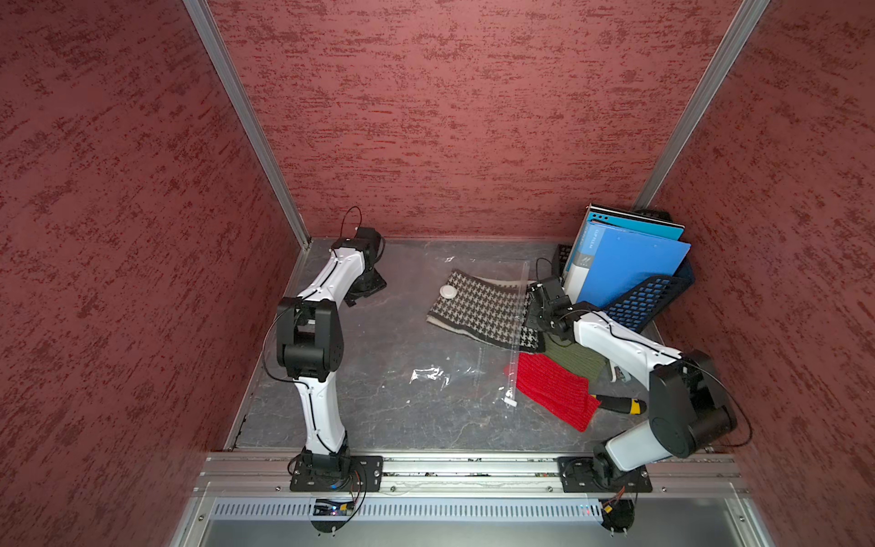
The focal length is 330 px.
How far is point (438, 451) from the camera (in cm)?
79.6
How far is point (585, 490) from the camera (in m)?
0.74
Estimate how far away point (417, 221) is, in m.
1.20
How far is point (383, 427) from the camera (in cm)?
82.4
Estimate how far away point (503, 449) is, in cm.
79.4
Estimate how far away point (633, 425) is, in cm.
82.8
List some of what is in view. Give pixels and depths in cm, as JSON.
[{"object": "teal notebook", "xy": [613, 215], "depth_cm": 87.9}, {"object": "aluminium front rail", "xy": [406, 476], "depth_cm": 76.3}]
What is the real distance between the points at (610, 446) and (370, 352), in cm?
63.1
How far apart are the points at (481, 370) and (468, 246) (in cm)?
48.1
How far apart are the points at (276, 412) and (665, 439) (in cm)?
84.4
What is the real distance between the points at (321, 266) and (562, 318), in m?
0.85
